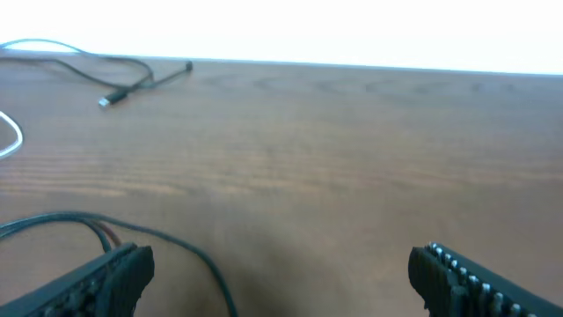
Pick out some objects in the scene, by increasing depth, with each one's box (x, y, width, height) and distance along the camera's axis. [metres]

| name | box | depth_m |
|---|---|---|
| white cable | [0, 111, 24, 48] | 0.333 |
| black usb cable | [0, 39, 193, 68] | 0.472 |

